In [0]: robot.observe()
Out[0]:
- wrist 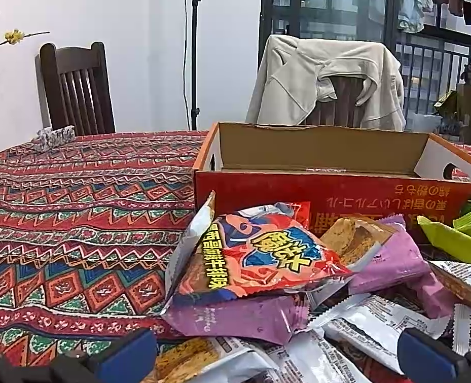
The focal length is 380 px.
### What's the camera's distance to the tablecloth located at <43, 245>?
35.4 cm

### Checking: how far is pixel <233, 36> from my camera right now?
189.2 cm

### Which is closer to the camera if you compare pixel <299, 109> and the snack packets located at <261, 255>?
The snack packets located at <261, 255>

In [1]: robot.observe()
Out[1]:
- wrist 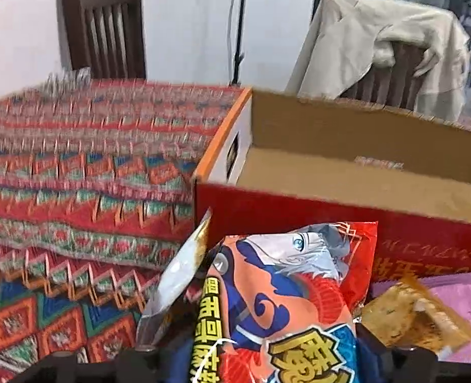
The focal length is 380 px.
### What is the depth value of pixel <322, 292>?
14.6 cm

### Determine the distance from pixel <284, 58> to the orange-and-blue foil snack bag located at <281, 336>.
183.5 cm

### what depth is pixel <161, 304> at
16.0 cm

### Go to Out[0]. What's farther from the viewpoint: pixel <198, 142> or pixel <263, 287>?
Pixel <198, 142>

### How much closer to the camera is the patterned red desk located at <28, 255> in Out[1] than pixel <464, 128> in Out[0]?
323.8 cm

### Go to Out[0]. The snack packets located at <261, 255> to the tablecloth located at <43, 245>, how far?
24.7 cm

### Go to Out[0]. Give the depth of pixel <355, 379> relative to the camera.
18.1 cm

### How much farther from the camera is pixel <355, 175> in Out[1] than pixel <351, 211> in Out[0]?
6.7 cm

